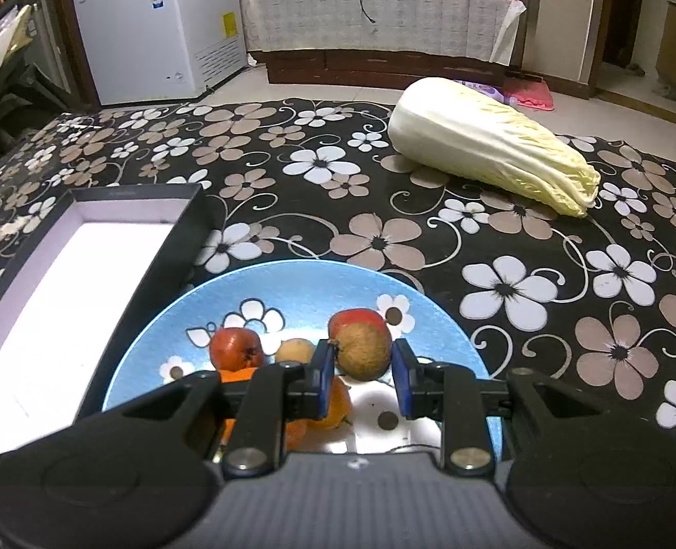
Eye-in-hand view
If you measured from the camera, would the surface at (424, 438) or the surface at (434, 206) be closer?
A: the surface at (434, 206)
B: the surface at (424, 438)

B

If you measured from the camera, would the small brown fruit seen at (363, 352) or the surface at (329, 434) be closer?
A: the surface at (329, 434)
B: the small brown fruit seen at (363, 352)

B

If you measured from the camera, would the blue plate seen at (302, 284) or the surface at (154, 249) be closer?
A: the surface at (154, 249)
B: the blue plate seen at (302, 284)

B

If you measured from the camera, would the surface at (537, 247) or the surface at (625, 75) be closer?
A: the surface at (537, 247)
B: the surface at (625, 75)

A

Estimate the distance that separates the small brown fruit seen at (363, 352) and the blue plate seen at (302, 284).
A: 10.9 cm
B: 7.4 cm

A

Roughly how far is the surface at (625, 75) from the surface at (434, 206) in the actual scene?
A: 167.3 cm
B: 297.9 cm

B

